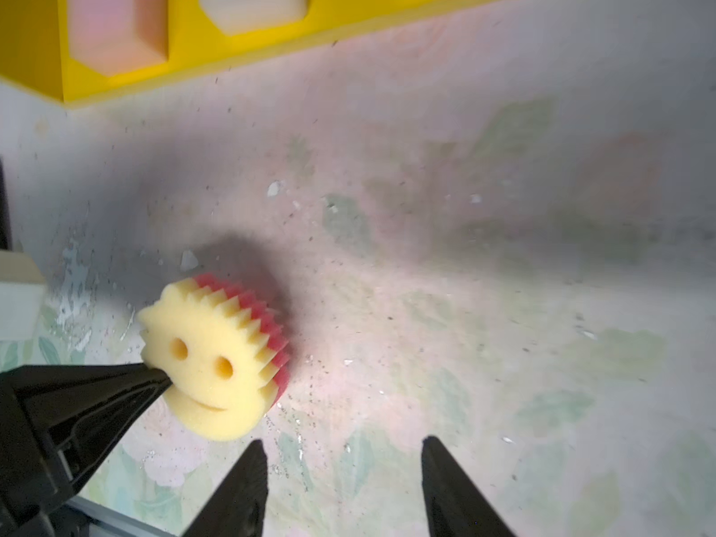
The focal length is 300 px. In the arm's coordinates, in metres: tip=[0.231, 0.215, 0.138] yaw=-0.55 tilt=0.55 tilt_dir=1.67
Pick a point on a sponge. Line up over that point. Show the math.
Sponge: at (215, 362)
Spot straight below the gripper: (398, 350)
Gap right in the image ≈ -0.106 m
Gap up in the image ≈ -0.002 m
Image right, in the arm's axes = (cos(yaw), sin(yaw)) = (cos(-0.55), sin(-0.55)) = (0.853, -0.523)
Image up, in the arm's axes = (-sin(yaw), cos(yaw)) = (0.523, 0.853)
Move = gap right × image right + gap up × image up = -0.106 × (0.853, -0.523) + (-0.002) × (0.523, 0.853) = (-0.091, 0.054) m
Goal = tip + move = (0.231, 0.215) + (-0.091, 0.054) = (0.140, 0.269) m
Distance to move = √((-0.091)² + 0.054²) = 0.106 m
Lined up before moving (within 0.02 m)? 0.106 ≥ 0.02, so no
